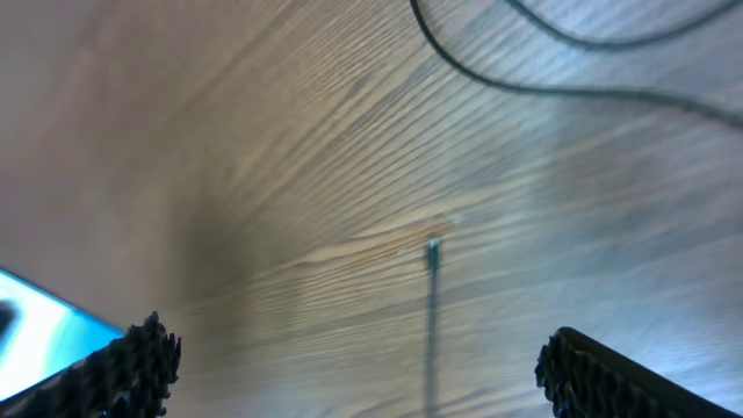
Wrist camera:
Query: need to line up on the phone located at 42,353, how much each way
Measure in cm. Use signs: + is right and down.
Result: [-18.9, 9.5]
Query: How far is it, along the gripper's heading, from the fingertips to the phone located at 42,353? Measure in cm.
Result: 8.8
